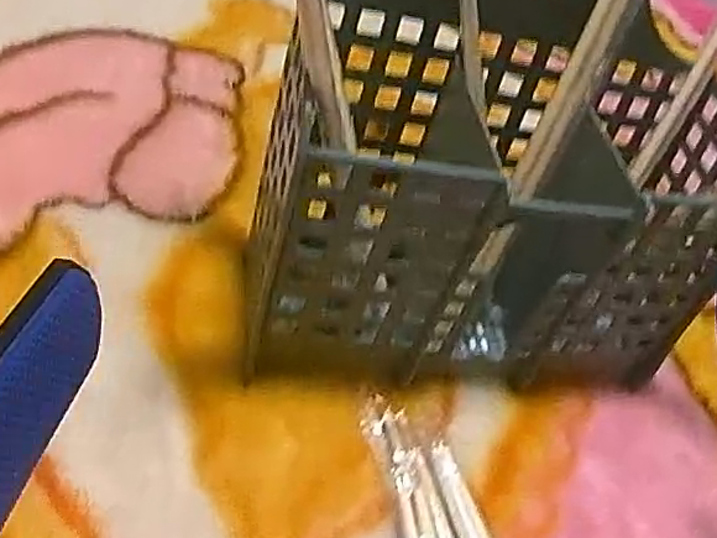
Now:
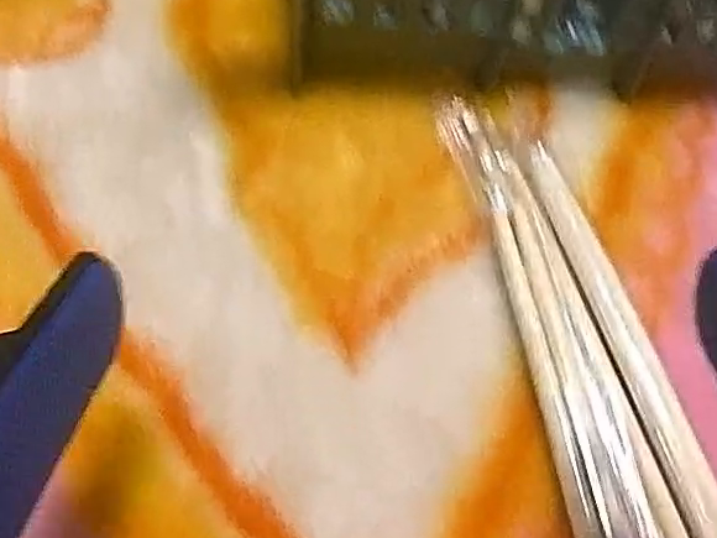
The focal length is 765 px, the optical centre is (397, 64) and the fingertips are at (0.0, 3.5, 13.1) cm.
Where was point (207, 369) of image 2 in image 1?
out of view
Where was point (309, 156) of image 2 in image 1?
[256, 440]
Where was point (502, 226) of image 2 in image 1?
[405, 505]
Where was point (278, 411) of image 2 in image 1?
out of view
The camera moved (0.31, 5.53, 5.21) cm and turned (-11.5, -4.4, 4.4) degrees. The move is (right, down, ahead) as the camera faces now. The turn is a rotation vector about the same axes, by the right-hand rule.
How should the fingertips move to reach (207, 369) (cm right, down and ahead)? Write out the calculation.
Same point in image 1: out of view, so can't triangulate
Depth ≈ 15.4 cm
Right of the camera ≈ -4.2 cm
Down from the camera ≈ 6.7 cm
Offset = (right, down, depth) - fingertips = (-4.2, 6.7, 15.4) - (0.0, 3.5, 13.1) = (-4.2, 3.2, 2.3) cm
If I closed now, would that point be between the fingertips? no
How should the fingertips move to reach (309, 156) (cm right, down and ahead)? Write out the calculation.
Same point in image 1: (256, 440)
Lens distortion: too large to triangulate
Depth ≈ 20.2 cm
Right of the camera = (x - centre x) × depth / focal length = (309 - 397) × 20.2 / 765 = -2.3 cm
Down from the camera = (y - centre y) × depth / focal length = (156 - 64) × 20.2 / 765 = 2.4 cm
Offset = (right, down, depth) - fingertips = (-2.3, 2.4, 20.2) - (0.0, 3.5, 13.1) = (-2.3, -1.1, 7.1) cm
If I closed now, would that point be between the fingertips? no
